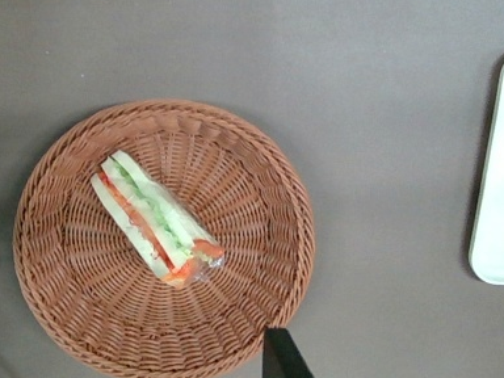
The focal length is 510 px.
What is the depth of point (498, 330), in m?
0.58
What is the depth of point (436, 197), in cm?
55.8
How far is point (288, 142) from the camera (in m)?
0.54
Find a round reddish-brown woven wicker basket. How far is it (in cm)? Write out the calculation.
Position in the image: (272, 243)
Opposite edges: (12, 242), (314, 242)
Size in the image = 314 − 12 = 302 px
Real size ≈ 29.3 cm
Depth = focal length × real size / size in the image = 510 × 29.3 / 302 = 49.5 cm
